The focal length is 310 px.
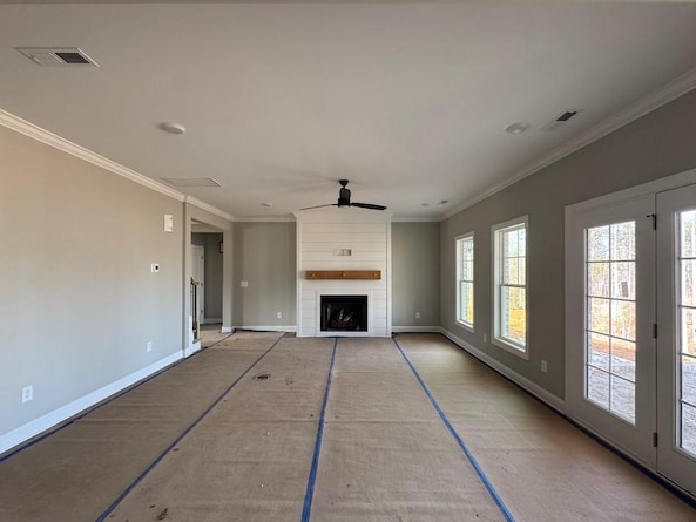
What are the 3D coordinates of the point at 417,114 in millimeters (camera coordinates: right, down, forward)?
(528, -1114, 2363)

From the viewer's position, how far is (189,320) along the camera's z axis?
5.07 metres

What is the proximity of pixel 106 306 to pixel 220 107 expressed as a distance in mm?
2650

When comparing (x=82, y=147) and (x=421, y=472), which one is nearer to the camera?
(x=421, y=472)

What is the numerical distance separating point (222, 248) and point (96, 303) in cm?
469

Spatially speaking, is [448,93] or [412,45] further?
[448,93]

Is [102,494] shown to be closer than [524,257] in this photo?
Yes

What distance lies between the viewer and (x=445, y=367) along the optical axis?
443 cm

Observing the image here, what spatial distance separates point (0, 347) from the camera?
232 cm

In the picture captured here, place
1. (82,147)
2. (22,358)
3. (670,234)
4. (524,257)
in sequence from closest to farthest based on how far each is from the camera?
(670,234)
(22,358)
(82,147)
(524,257)

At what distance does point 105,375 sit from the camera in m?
3.33

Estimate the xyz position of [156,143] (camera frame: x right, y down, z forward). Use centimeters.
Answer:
(-181, -111, 291)

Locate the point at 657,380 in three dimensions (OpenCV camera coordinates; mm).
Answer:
(2108, 818, 2071)

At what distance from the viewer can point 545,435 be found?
2584mm

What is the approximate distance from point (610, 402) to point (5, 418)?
4788mm

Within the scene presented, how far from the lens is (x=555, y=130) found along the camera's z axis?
2640mm

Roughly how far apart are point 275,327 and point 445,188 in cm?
480

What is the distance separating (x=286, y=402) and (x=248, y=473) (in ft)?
3.73

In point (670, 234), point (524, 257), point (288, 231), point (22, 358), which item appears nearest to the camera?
point (670, 234)

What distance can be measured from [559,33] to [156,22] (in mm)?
1959

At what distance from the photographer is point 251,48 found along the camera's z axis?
1660 millimetres

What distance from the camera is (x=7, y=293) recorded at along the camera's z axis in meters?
2.39

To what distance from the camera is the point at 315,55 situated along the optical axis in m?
1.71
